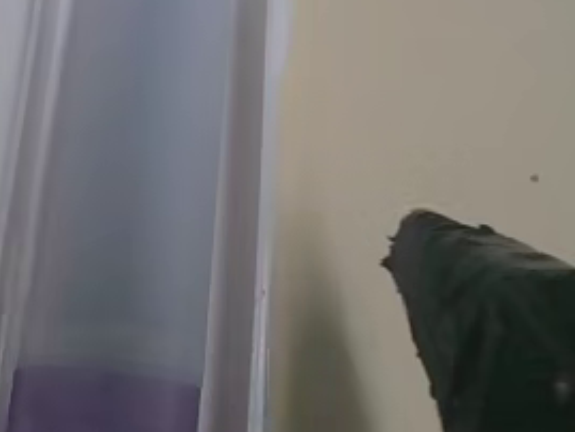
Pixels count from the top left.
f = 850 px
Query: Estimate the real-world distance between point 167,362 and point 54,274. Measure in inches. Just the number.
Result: 0.8
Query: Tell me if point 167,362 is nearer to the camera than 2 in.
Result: nope
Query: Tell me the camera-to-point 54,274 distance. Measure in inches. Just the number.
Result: 4.7
